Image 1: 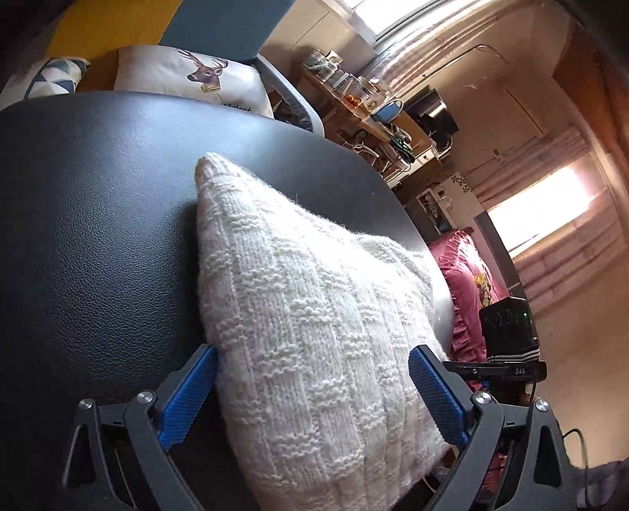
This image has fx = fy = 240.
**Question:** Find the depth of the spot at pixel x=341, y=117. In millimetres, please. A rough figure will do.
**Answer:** Approx. 907 millimetres.

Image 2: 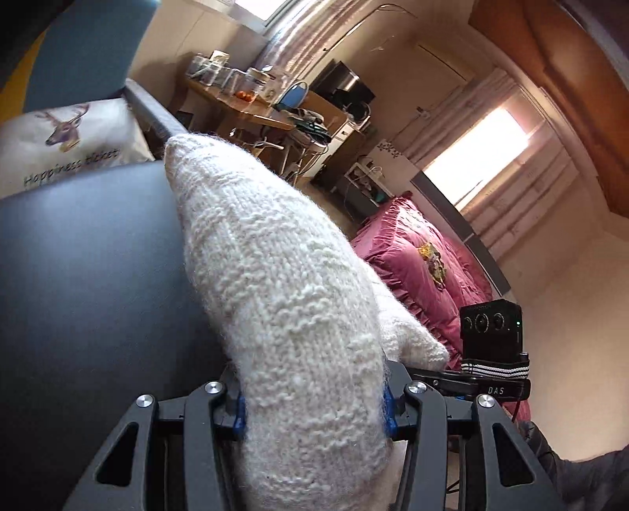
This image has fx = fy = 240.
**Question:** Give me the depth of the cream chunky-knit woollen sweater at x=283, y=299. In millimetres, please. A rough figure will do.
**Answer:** Approx. 82 millimetres.

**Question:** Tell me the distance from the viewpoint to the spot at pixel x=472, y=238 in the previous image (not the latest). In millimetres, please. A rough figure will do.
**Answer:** Approx. 2305 millimetres.

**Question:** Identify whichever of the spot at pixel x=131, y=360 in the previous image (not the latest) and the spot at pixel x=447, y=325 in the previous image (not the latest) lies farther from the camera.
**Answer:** The spot at pixel x=447, y=325 in the previous image (not the latest).

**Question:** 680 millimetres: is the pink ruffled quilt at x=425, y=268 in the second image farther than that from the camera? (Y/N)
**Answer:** Y.

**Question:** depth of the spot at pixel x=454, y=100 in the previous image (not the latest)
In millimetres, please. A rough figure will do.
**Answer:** Approx. 1757 millimetres.

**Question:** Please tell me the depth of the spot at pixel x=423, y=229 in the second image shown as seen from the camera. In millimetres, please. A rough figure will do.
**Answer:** Approx. 1539 millimetres.

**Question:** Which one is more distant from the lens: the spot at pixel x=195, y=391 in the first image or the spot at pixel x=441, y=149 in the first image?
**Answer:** The spot at pixel x=441, y=149 in the first image.

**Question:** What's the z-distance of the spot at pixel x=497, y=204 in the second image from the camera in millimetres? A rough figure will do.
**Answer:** Approx. 2150 millimetres.

